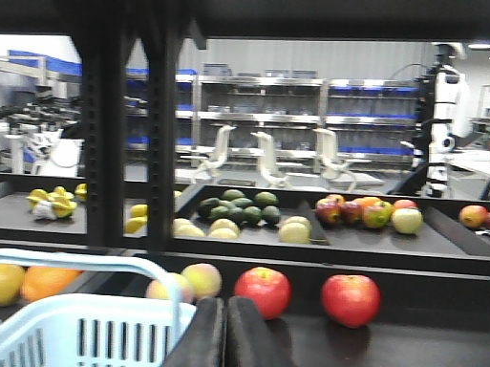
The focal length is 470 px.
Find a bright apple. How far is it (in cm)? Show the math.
Position in the image: (349, 296)
Opposite edges: (322, 301), (379, 301)
Size in pixels = 379 - 322 = 57 px
Real size ~ 9.4 cm
Distance from the camera = focal length * real size / size in pixels = 470 * 9.4 / 57 = 77.5 cm
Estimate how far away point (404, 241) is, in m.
1.347
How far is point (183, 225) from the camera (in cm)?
113.0
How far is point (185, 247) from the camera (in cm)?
103.9
